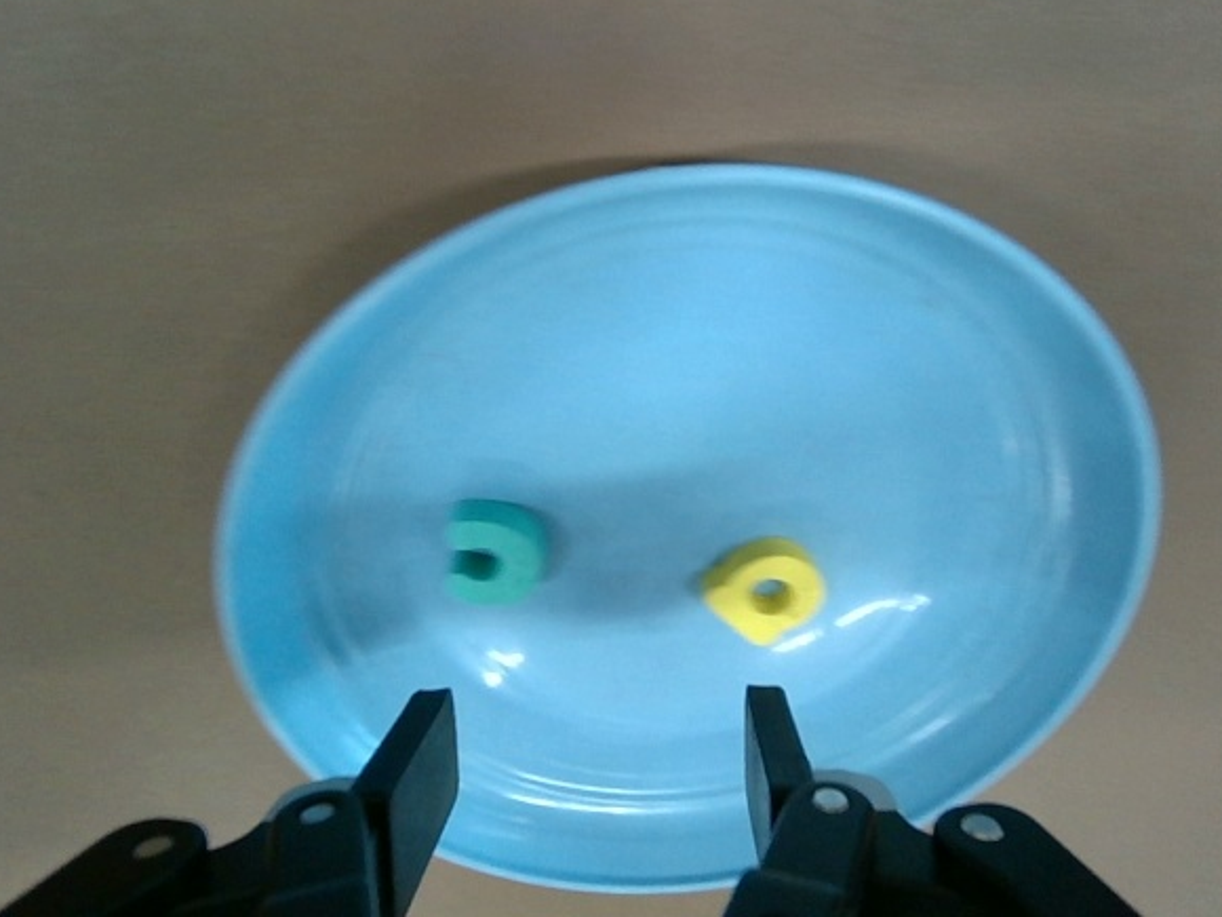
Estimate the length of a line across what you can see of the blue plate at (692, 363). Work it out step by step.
Real size ~ 19.1 cm
Edges: (238, 666), (1135, 379)
Size in pixels = sqrt((1135 - 238)**2 + (666 - 379)**2) = 942 px
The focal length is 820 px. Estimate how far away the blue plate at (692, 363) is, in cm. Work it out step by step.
Distance = focal length * real size / size in pixels = 820 * 19.1 / 942 = 16.6 cm
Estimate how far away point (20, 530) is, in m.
0.18
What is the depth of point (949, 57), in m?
0.14
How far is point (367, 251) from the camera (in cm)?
15.4
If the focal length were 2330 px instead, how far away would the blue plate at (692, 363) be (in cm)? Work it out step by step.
Distance = focal length * real size / size in pixels = 2330 * 19.1 / 942 = 47.2 cm
